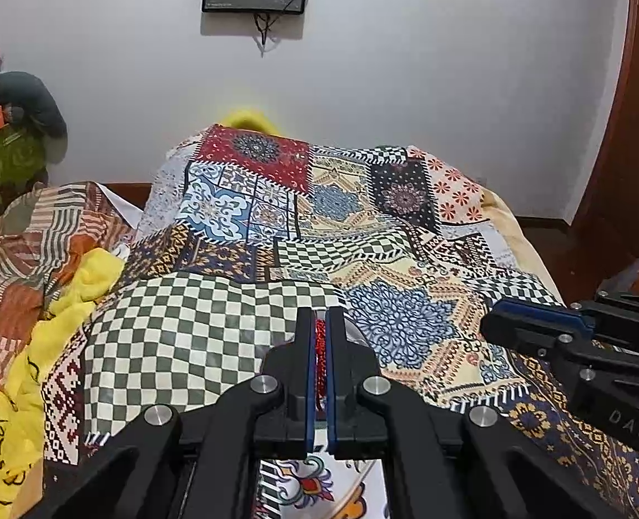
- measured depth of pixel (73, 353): 269 mm
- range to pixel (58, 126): 1122 mm
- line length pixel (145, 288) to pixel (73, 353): 109 mm
